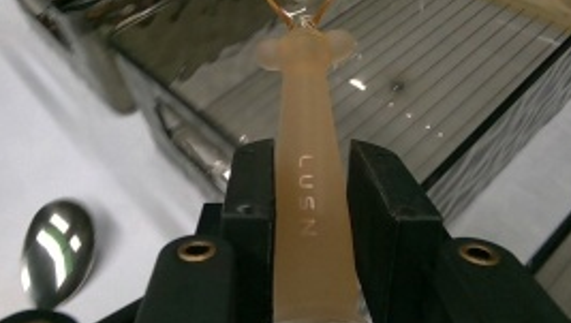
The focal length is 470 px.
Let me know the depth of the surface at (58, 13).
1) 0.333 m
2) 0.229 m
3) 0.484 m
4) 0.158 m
2
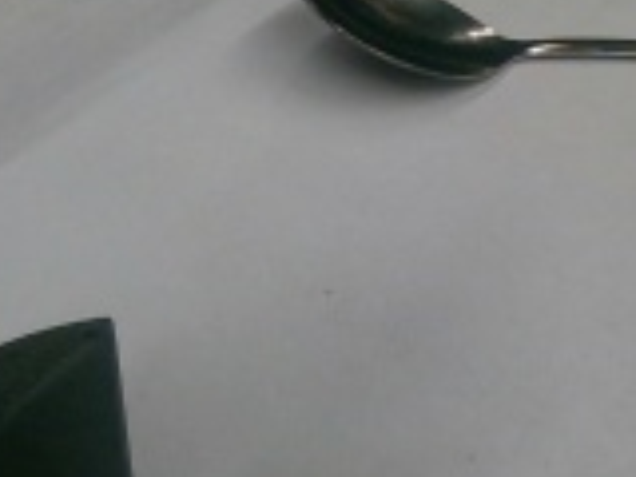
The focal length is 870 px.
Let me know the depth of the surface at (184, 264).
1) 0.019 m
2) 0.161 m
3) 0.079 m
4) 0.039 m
2
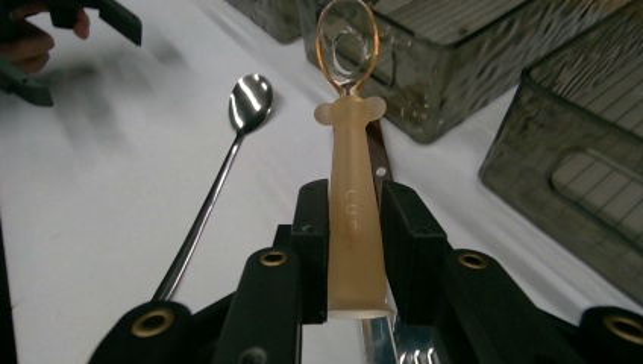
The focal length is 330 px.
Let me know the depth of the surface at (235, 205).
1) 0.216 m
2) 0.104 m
1
